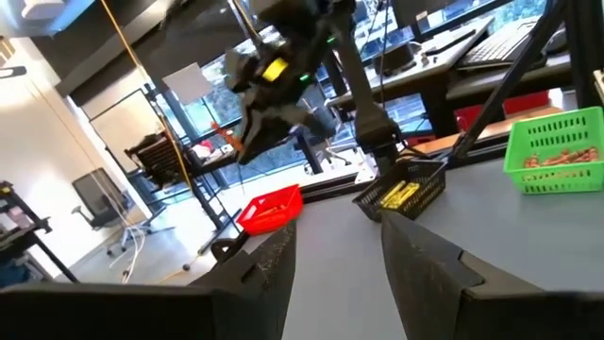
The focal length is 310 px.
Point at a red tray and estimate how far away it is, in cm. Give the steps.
Pixel: (271, 216)
Endpoints: (238, 223), (302, 201)
Apparent size = √((302 − 238)² + (223 − 201)²) = 68 px
True size ≈ 16.5 cm
Distance from the camera = focal length × true size / apparent size = 310 × 16.5 / 68 = 75.2 cm
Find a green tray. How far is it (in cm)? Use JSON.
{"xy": [569, 130], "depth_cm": 49.4}
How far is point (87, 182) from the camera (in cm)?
384.0
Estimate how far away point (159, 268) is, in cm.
312.8
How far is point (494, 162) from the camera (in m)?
0.58
